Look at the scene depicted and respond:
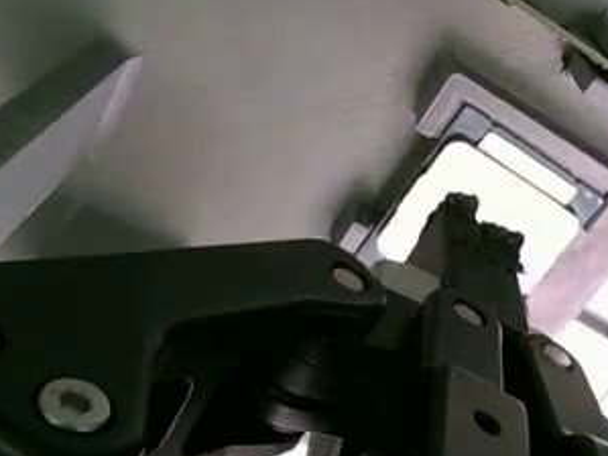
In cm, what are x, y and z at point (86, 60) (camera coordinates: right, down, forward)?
(-5.2, -4.0, 20.7)

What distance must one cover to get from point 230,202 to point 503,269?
4.09 inches

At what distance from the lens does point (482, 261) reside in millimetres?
149

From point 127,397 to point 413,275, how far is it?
0.232 feet

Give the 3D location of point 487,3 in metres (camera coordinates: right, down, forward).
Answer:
(0.045, -0.055, 0.200)

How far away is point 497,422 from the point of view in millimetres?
92

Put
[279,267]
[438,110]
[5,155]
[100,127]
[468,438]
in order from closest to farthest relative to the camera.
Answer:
1. [468,438]
2. [279,267]
3. [5,155]
4. [438,110]
5. [100,127]

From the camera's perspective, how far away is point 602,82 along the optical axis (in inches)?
7.12

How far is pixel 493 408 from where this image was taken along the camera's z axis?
0.310 feet

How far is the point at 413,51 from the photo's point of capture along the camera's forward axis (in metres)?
0.208

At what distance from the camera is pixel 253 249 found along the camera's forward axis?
114 millimetres

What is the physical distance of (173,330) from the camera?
0.304 ft

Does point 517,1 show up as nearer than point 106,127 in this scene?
Yes

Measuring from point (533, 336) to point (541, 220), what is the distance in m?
0.088

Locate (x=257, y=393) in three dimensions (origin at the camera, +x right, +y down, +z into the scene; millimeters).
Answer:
(-6, 23, 110)

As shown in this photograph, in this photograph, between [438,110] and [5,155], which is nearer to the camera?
[5,155]

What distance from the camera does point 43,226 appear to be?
0.245 meters

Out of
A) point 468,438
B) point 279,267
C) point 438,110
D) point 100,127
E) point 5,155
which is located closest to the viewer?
point 468,438

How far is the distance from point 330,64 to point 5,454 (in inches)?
6.24

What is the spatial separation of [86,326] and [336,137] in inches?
5.59

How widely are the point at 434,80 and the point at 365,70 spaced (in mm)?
18

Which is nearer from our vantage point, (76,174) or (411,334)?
(411,334)

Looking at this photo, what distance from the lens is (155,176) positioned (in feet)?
0.763
